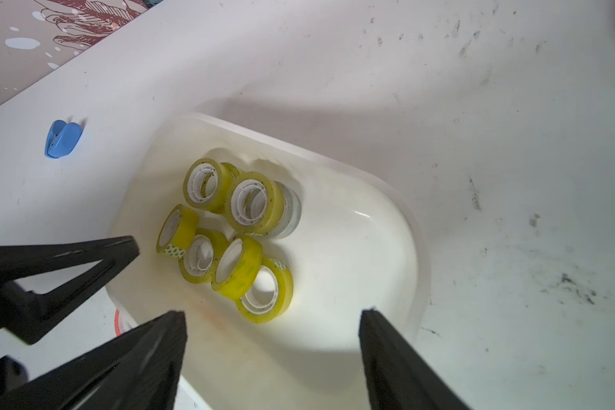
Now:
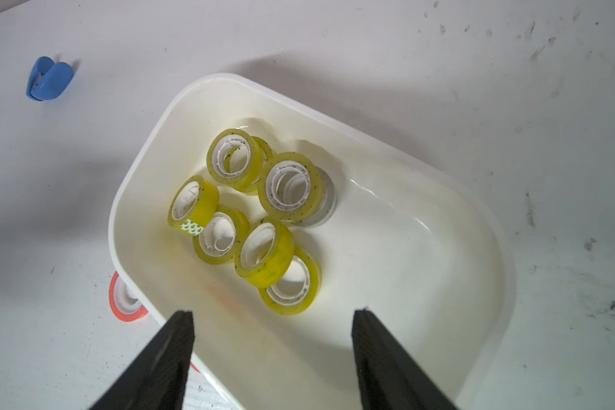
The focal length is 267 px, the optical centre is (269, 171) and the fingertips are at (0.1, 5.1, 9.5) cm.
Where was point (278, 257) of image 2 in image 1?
[245, 268]
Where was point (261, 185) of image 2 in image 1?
[228, 205]
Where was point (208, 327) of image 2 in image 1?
[196, 343]
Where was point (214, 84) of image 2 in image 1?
[181, 122]
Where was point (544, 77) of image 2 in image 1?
[474, 69]
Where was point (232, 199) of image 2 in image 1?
[212, 221]
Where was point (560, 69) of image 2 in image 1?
[487, 59]
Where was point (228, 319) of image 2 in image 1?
[214, 333]
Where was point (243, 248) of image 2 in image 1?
[219, 264]
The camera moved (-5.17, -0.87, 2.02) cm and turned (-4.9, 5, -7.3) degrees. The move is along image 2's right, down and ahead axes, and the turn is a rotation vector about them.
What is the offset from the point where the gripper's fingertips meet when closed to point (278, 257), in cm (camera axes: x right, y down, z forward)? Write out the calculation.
In image 1: (245, 268)
Lens distortion: small
Without the rotation = (245, 268) rotated by (4.9, -5, 7.3) degrees = (212, 239)
Disparity in x = 212 − 278 = -66 px
Pixels from centre = 212 − 269 = -57 px
Depth = (focal length × move right − pixels from centre × move ahead) ÷ disparity = (267 × (-5.17) − (-57) × 2.02) ÷ (-66) = (-1380.39 − (-115.14)) ÷ (-66) = -1265.25 ÷ (-66) = 19.2 cm
Right of the camera ≈ 0.6 cm
Down from the camera ≈ 5.8 cm
Offset = (right, down, depth) − fingertips = (0.6, 5.8, 19.2) − (0.1, 5.1, 9.5) = (0.5, 0.7, 9.7) cm
Between the fingers? no
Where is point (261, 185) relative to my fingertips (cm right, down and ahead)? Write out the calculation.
In image 1: (228, 205)
Lens distortion: small
Without the rotation = (228, 205) rotated by (4.9, -5, 7.3) degrees = (202, 175)
Disparity in x = 202 − 261 = -59 px
Pixels from centre = 202 − 269 = -67 px
Depth = (focal length × move right − pixels from centre × move ahead) ÷ disparity = (267 × (-5.17) − (-67) × 2.02) ÷ (-59) = (-1380.39 − (-135.34)) ÷ (-59) = -1245.05 ÷ (-59) = 21.1 cm
Right of the camera = (x − centre x) × depth ÷ focal length = (261 − 269) × 21.1 ÷ 267 = -0.6 cm
Down from the camera = (y − centre y) × depth ÷ focal length = (185 − 171) × 21.1 ÷ 267 = 1.1 cm
Offset = (right, down, depth) − fingertips = (-0.6, 1.1, 21.1) − (0.1, 5.1, 9.5) = (-0.7, -4.0, 11.6) cm
Between the fingers? no
